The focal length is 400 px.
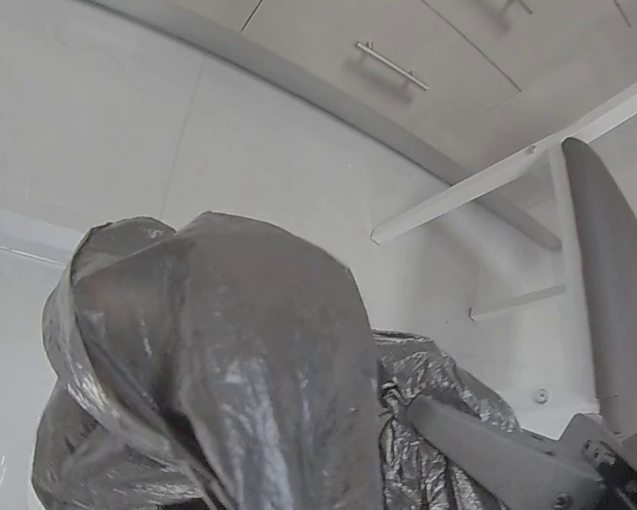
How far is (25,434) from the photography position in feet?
1.194

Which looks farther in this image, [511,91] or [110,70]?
[511,91]

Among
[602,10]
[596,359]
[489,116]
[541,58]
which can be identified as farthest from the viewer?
[489,116]

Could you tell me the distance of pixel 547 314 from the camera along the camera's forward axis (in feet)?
3.844

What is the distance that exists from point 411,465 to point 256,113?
703 millimetres

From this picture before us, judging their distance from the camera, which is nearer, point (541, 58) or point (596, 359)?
point (596, 359)

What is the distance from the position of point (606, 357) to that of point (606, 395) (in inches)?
1.33

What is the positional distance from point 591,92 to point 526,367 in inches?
28.66

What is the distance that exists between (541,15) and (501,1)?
0.236 ft

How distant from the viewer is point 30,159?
0.466 meters

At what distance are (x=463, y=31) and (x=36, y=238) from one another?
679mm

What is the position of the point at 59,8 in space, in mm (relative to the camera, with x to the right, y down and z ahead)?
(-436, -424, 550)

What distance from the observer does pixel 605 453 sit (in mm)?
113

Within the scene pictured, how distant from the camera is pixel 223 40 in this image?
0.666 metres

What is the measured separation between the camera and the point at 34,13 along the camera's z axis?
20.49 inches

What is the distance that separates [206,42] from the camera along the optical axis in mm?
678

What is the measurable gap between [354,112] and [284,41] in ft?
0.808

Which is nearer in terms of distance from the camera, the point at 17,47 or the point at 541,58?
the point at 17,47

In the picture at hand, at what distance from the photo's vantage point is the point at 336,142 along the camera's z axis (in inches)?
32.53

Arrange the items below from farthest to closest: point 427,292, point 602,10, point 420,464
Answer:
point 427,292 > point 602,10 > point 420,464

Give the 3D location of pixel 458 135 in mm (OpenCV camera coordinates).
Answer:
(290, -252, 796)

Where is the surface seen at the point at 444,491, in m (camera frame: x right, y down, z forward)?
(0.042, 0.079, 0.116)

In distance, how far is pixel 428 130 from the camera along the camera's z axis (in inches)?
31.08
